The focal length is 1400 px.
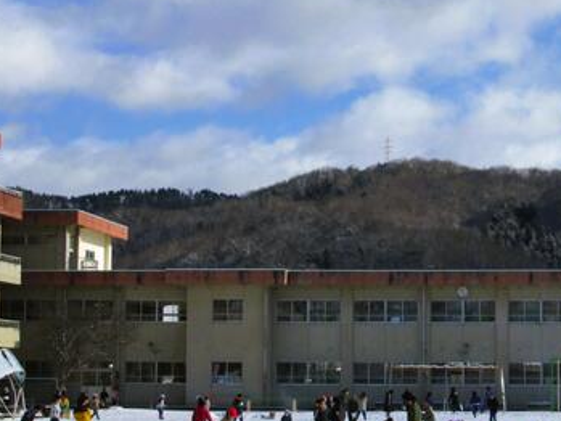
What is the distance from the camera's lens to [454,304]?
78711mm

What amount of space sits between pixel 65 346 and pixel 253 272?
1090cm

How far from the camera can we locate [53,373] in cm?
7977

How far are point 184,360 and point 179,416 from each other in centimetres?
1394

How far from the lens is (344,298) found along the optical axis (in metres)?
79.6

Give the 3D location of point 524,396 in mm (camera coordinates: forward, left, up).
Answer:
(77122, -13548, -10312)

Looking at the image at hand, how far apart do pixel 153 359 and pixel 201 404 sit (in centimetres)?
4140

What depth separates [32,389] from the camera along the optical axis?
80.3 meters

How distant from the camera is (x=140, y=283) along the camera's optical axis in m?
80.7

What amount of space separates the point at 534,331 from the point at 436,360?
18.8ft

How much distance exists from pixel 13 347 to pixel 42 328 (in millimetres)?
4383

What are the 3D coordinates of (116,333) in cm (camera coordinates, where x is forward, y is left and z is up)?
(7885, 909, -684)

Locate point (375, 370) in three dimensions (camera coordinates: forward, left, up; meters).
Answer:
(78.97, -5.36, -9.03)

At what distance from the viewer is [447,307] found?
7874cm

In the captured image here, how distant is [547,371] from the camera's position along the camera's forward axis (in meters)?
77.3

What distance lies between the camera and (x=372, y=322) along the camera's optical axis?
79.4 metres

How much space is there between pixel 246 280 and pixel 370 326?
7.51 metres

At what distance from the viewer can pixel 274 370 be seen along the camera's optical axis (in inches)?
3137
